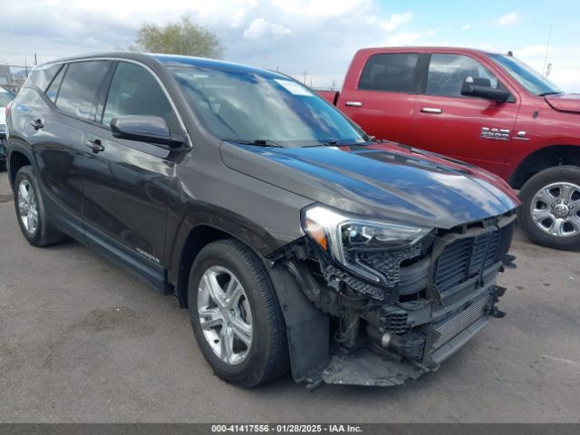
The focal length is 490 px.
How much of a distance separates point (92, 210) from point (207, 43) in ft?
155

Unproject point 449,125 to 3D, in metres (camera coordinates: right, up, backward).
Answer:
(1.93, 1.12, -6.00)

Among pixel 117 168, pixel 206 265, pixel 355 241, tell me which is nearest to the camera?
pixel 355 241

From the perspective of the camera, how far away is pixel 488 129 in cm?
578

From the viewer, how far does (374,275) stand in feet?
7.40

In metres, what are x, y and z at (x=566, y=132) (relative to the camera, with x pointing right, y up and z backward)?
(3.01, 0.92, -5.37)

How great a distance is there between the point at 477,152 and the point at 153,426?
4855 mm

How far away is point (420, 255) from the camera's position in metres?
2.39

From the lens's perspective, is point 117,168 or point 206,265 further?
point 117,168

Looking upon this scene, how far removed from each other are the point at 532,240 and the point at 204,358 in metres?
4.43

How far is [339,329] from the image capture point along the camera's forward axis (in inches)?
99.7

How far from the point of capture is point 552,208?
5582 mm

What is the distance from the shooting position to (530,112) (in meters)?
5.56

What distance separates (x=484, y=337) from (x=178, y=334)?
7.10ft

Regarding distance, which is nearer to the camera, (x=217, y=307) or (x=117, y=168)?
(x=217, y=307)

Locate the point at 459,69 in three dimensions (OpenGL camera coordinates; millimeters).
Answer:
(2099, 1830, -6094)

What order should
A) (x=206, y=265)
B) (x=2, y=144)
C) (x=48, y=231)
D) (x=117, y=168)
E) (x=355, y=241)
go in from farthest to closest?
(x=2, y=144)
(x=48, y=231)
(x=117, y=168)
(x=206, y=265)
(x=355, y=241)

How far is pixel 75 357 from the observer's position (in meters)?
3.05

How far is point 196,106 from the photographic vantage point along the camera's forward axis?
309cm

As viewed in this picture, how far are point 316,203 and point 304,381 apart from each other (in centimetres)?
93

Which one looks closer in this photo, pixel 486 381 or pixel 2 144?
pixel 486 381

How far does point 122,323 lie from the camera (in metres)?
3.53

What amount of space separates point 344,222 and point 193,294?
1.18 metres
